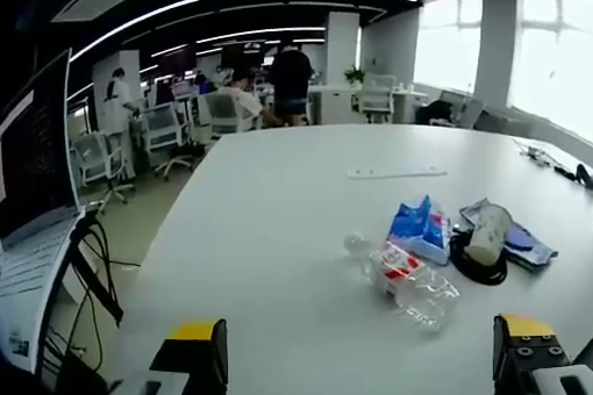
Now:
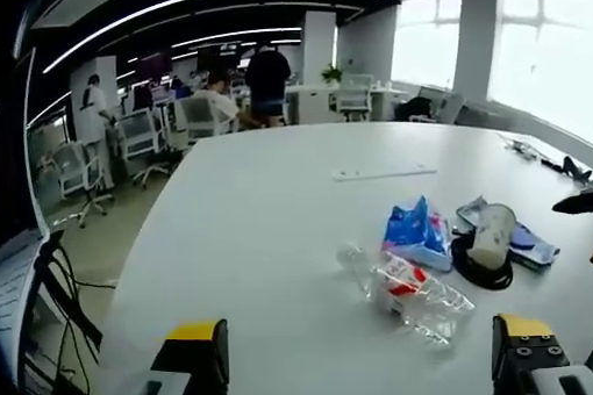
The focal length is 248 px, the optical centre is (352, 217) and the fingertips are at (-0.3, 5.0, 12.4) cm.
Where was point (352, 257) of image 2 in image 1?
[355, 245]
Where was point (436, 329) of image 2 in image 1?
[426, 312]
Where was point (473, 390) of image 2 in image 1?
[460, 372]
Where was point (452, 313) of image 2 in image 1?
[441, 298]
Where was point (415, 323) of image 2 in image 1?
[407, 306]
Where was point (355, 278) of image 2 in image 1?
[359, 263]
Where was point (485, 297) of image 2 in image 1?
[479, 292]
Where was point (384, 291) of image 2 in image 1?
[382, 275]
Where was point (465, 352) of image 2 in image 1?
[453, 336]
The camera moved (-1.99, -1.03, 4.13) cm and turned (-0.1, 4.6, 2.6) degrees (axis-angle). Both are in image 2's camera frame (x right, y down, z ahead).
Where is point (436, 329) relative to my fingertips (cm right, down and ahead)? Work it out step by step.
Match in image 1: (426, 312)
Lens distortion: too large to triangulate
Depth by eye ≈ 23.9 cm
Right of the camera ≈ 9.1 cm
Down from the camera ≈ 12.2 cm
From the fingertips = (right, down, depth) − fingertips = (9.1, 12.2, 23.9) − (-0.3, 5.0, 12.4) = (9.4, 7.2, 11.5) cm
If I closed now, would that point be between the fingertips? no
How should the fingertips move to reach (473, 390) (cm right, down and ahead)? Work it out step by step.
Match in image 1: (460, 372)
Lens distortion: too large to triangulate
Depth by eye ≈ 18.5 cm
Right of the camera ≈ 12.5 cm
Down from the camera ≈ 17.9 cm
From the fingertips = (right, down, depth) − fingertips = (12.5, 17.9, 18.5) − (-0.3, 5.0, 12.4) = (12.8, 12.9, 6.1) cm
If I closed now, would that point be between the fingertips? no
